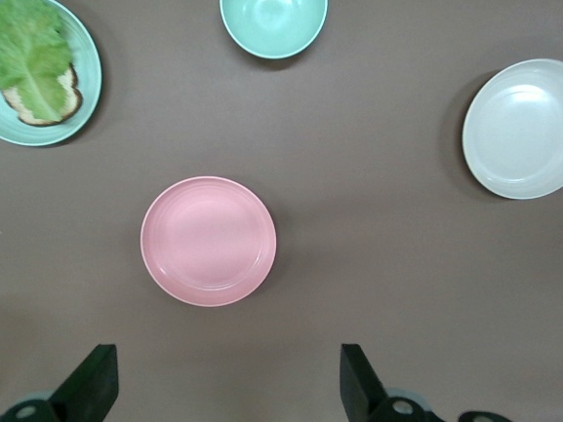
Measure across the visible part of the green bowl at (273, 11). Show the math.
True size: about 13.2 cm
Edge pixels: (221, 15), (325, 15)
Size in the image = 325 - 221 = 104 px
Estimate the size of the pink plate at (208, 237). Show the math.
True size: about 19.8 cm
Edge pixels: (161, 194), (255, 288)
Size in the image = sqrt((255 - 161)^2 + (288 - 194)^2) = 133 px
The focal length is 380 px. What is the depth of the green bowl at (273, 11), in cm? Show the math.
Depth = focal length * true size / size in the image = 380 * 13.2 / 104 = 48.2 cm
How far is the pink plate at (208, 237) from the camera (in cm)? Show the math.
Depth = focal length * true size / size in the image = 380 * 19.8 / 133 = 56.6 cm
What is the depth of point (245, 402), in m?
0.63
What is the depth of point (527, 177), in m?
0.56
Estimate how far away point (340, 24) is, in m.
0.52
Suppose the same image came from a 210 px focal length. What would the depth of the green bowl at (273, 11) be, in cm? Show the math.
Depth = focal length * true size / size in the image = 210 * 13.2 / 104 = 26.7 cm
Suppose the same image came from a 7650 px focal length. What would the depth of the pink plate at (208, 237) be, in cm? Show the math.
Depth = focal length * true size / size in the image = 7650 * 19.8 / 133 = 1138.9 cm
